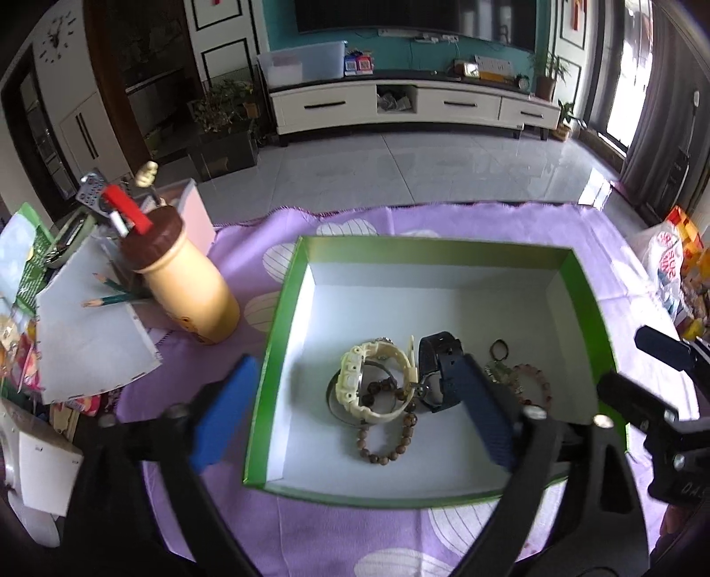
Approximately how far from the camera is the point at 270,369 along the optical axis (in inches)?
6.87

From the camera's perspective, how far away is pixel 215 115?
129.1 cm

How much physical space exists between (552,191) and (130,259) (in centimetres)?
171.8

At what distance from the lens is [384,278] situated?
10.83 inches

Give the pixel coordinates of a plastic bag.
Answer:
(666, 266)

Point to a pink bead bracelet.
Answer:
(535, 384)

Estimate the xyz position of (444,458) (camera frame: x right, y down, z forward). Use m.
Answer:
(0.073, 0.144, 0.180)

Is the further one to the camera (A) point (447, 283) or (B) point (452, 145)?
(B) point (452, 145)

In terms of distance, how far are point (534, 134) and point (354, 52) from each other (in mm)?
1520

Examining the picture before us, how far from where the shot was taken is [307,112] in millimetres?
1358

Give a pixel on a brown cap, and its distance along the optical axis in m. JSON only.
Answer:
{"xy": [157, 238], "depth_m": 0.162}

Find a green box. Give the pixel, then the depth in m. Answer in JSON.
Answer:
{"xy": [289, 286], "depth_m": 0.216}

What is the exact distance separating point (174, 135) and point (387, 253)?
3237mm

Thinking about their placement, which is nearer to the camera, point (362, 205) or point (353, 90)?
point (362, 205)

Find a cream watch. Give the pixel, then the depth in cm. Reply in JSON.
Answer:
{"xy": [377, 382], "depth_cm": 22.2}

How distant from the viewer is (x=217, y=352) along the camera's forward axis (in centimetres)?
25.2

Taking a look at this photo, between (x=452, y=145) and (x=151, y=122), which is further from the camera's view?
(x=151, y=122)

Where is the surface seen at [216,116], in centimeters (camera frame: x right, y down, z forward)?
(-85.8, -102.1, 129.9)

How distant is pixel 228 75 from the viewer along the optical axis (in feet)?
4.145

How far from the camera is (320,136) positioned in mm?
1541

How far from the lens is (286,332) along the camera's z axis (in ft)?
0.685

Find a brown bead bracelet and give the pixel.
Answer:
(391, 448)

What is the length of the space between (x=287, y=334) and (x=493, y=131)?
2.025 m
